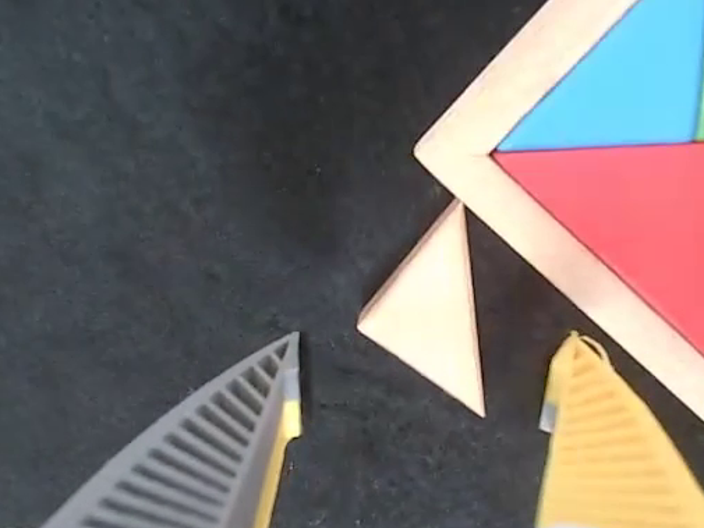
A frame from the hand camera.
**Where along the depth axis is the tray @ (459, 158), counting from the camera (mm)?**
122 mm.

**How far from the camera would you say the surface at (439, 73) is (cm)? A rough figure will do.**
12 cm.

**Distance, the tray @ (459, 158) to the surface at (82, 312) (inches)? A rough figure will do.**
4 in.

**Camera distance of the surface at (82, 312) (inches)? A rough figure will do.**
6 in.

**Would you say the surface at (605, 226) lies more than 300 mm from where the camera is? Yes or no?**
No.

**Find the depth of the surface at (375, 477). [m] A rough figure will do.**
0.15 m.

